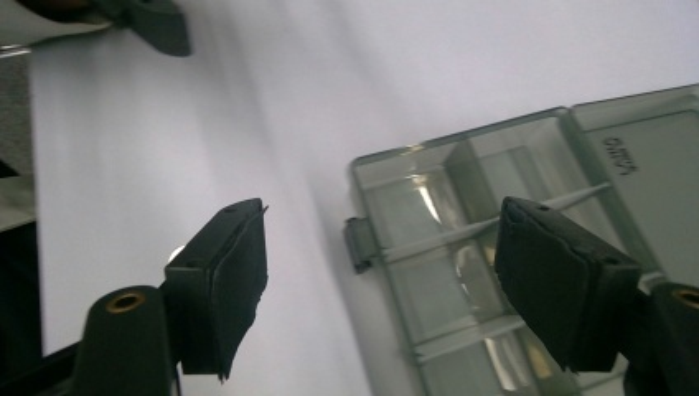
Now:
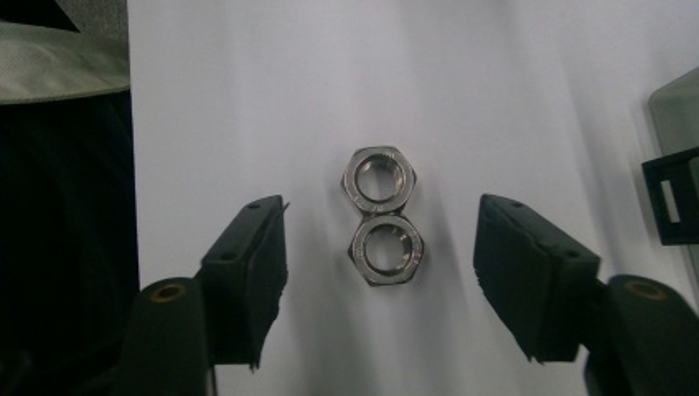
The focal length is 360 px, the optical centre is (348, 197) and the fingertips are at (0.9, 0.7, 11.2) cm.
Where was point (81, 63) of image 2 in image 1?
[9, 202]
